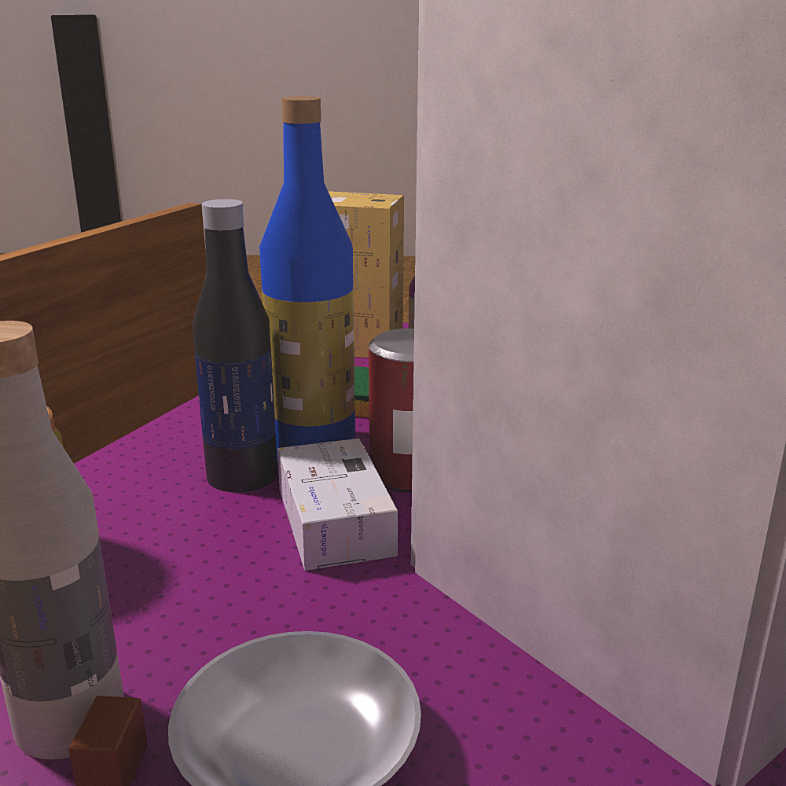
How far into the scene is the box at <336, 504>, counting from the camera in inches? 25.0in
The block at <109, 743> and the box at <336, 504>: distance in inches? 9.5in
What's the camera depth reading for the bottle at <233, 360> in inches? 26.8in
